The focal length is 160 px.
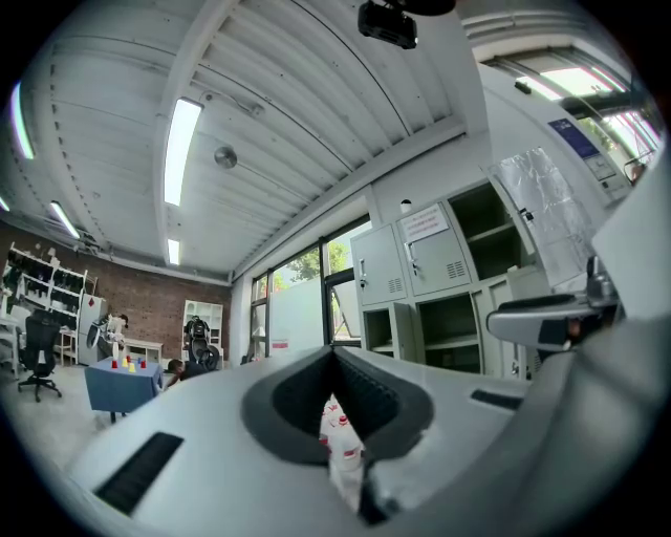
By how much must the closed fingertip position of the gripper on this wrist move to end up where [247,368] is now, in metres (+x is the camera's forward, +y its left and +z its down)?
(-0.041, 0.053, 0.000)

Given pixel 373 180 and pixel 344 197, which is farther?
pixel 344 197

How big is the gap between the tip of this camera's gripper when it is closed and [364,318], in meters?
0.778

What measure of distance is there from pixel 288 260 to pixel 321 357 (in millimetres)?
2990

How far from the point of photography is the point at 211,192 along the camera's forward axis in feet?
5.246

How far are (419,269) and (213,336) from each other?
474.9 cm

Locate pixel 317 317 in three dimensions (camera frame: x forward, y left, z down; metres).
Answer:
(2.200, 0.235, 0.704)

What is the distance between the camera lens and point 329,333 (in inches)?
73.20

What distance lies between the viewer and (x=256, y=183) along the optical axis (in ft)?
5.361

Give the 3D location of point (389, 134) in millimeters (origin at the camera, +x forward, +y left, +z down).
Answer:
(1224, -545, -1303)

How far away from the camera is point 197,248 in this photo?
105.63 inches

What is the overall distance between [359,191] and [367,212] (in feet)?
1.051

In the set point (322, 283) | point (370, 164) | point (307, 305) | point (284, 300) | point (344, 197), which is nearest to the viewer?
point (370, 164)

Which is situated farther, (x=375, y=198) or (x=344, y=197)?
(x=344, y=197)

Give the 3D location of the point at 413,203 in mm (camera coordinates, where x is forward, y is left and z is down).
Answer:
(1249, -703, -566)

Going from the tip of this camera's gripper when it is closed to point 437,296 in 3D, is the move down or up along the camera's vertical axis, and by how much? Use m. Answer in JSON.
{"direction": "down", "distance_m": 0.069}

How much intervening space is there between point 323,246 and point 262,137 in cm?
154.6

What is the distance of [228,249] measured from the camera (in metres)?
2.937

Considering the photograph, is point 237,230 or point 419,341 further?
point 237,230

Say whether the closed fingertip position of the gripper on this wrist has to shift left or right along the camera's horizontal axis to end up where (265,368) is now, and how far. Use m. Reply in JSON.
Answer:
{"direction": "left", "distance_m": 0.044}

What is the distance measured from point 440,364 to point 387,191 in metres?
1.528

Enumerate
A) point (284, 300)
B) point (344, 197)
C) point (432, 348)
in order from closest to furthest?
point (432, 348), point (344, 197), point (284, 300)

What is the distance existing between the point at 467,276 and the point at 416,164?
1.305 metres

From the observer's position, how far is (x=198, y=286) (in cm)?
345.6

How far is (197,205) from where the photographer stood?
67.75 inches

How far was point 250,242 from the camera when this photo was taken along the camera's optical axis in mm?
2854

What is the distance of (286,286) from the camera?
289.7 centimetres
